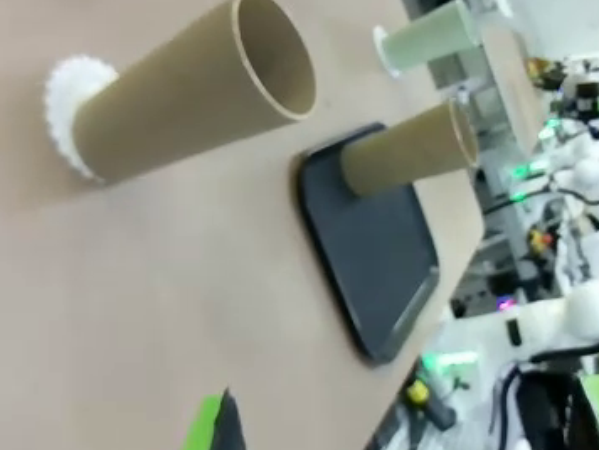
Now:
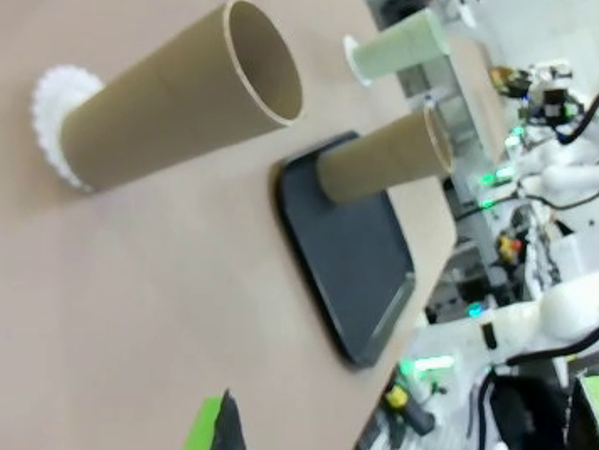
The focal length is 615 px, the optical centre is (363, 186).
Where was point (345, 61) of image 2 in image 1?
[375, 51]
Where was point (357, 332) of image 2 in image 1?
[376, 328]
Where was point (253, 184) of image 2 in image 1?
[273, 176]
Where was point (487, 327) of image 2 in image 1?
[511, 324]
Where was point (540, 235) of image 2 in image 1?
[572, 229]
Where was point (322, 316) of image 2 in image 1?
[341, 310]
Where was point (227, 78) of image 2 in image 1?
[236, 72]
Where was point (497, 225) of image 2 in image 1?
[528, 218]
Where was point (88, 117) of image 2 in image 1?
[101, 108]
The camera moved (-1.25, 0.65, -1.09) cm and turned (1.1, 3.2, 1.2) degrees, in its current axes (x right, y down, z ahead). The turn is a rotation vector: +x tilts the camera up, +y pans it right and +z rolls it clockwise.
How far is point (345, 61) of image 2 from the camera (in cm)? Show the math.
In image 1: (375, 51)
Lens distortion: small
Without the rotation = (375, 51) rotated by (-1.1, -3.2, -1.2) degrees = (338, 63)
Disparity in x = 338 - 345 = -7 px, too small to triangulate
Depth ~ 105.2 cm
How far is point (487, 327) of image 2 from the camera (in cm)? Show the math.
In image 1: (511, 324)
Lens distortion: small
Without the rotation = (511, 324) rotated by (-1.1, -3.2, -1.2) degrees = (479, 332)
Disparity in x = 479 - 487 = -8 px, too small to triangulate
Depth ~ 117.8 cm
